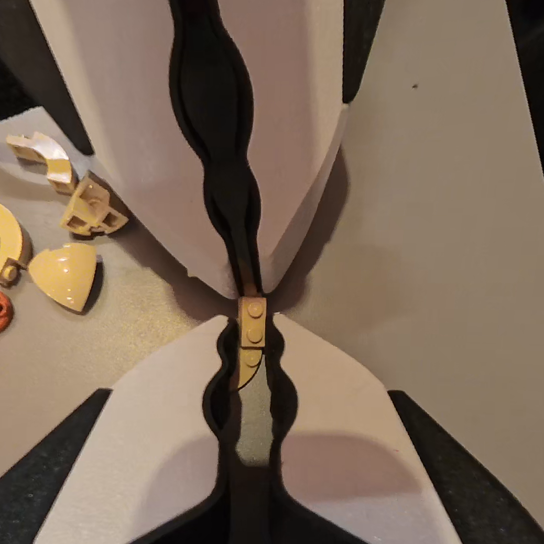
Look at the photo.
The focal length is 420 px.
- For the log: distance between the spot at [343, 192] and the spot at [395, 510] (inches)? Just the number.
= 4.9
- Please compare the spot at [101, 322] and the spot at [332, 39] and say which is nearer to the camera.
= spot at [332, 39]
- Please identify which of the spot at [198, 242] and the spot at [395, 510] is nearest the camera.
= spot at [395, 510]
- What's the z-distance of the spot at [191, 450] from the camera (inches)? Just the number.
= 2.9
